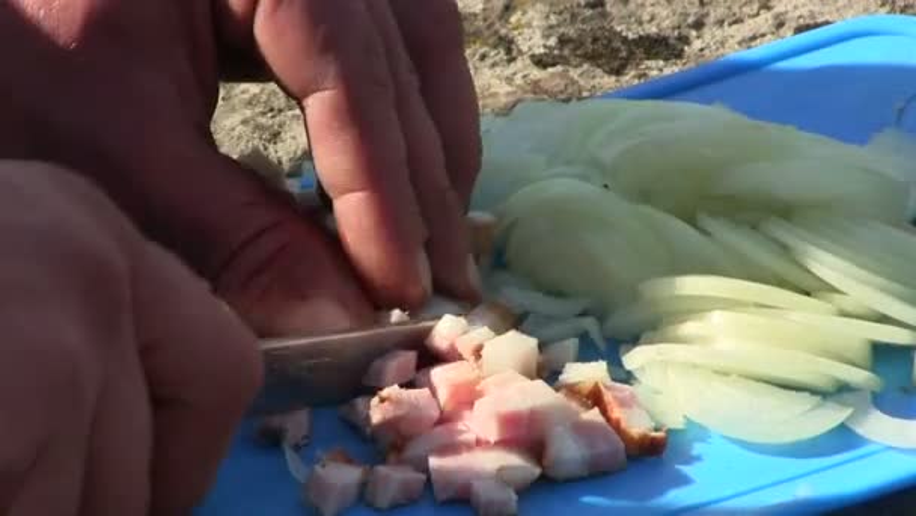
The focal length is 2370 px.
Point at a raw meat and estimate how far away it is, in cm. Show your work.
Pixel: (479, 468)
Endpoints: (430, 476), (540, 466)
Apparent span = √((540 − 430)² + (476 − 466)²) = 110 px
True span ≈ 2.5 cm
Depth = focal length × true span / apparent span = 2370 × 2.5 / 110 = 53.9 cm
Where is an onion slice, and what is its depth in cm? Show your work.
Pixel: (732, 291)
Endpoints: (644, 282), (835, 307)
Apparent span = √((835 − 644)² + (307 − 282)²) = 193 px
True span ≈ 4.9 cm
Depth = focal length × true span / apparent span = 2370 × 4.9 / 193 = 60.2 cm
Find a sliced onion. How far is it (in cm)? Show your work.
Pixel: (735, 364)
Endpoints: (624, 355), (839, 382)
Apparent span = √((839 − 624)² + (382 − 355)²) = 217 px
True span ≈ 5.3 cm
Depth = focal length × true span / apparent span = 2370 × 5.3 / 217 = 57.9 cm
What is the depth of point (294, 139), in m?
0.786
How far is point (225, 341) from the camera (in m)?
0.480
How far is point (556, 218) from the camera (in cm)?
62.7
